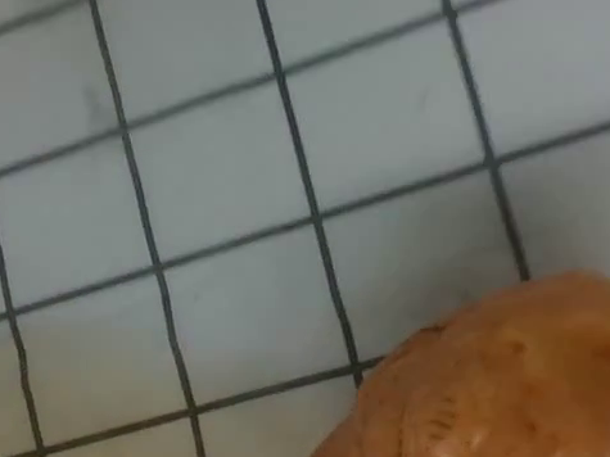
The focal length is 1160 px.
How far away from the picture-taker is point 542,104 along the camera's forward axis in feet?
0.873

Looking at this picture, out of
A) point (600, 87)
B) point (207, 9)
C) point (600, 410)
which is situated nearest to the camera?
point (600, 410)

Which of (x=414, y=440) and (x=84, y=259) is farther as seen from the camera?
(x=84, y=259)

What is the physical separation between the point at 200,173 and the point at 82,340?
55 millimetres

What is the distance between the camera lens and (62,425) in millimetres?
311

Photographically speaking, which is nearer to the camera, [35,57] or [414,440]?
[414,440]

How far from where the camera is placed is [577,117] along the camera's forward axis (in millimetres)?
262

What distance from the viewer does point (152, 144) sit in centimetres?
30.7

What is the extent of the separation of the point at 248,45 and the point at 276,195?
1.55 inches

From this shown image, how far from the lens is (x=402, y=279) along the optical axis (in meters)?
0.276

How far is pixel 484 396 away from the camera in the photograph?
0.205 m

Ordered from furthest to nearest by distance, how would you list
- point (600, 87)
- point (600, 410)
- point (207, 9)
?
point (207, 9) > point (600, 87) > point (600, 410)

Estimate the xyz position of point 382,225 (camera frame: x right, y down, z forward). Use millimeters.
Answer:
(19, -1, 279)

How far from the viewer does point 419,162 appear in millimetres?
277

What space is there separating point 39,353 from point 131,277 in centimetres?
3.5

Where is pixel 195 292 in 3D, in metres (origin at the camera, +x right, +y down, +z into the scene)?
(-0.028, 0.016, 0.299)

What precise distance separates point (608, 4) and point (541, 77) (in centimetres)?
2.2

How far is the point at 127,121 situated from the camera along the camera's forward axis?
31.0 centimetres

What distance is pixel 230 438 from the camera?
291mm

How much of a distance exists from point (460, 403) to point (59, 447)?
0.142 metres

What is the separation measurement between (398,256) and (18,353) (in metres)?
0.112

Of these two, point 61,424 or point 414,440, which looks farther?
point 61,424

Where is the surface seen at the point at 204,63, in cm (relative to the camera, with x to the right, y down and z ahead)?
(-2.6, -4.2, 30.3)
